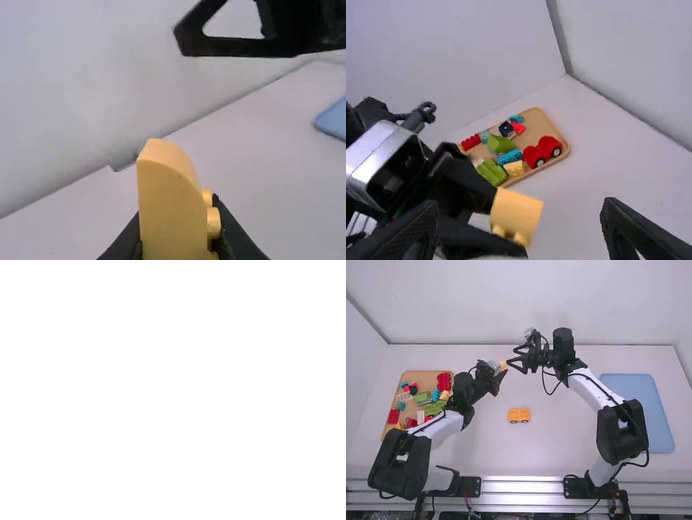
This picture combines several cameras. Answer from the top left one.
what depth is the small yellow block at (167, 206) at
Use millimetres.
approximately 64 millimetres
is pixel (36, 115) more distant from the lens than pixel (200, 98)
no
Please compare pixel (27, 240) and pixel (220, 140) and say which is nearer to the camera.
pixel (27, 240)
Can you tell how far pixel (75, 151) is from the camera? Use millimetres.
approximately 425 millimetres
